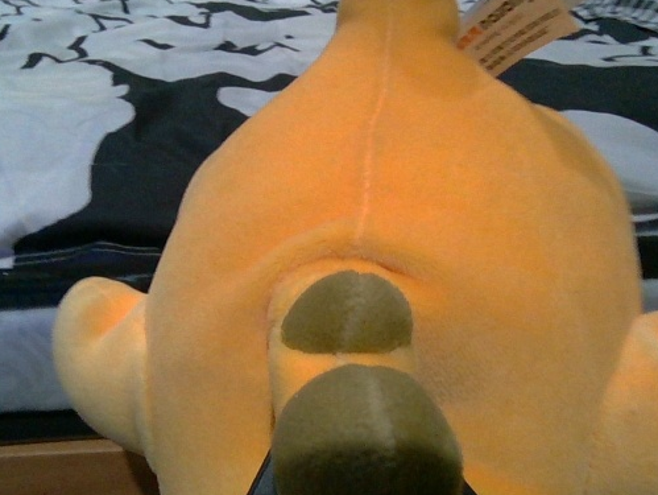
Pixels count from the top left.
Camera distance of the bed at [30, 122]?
245mm
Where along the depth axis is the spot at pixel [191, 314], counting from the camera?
110mm
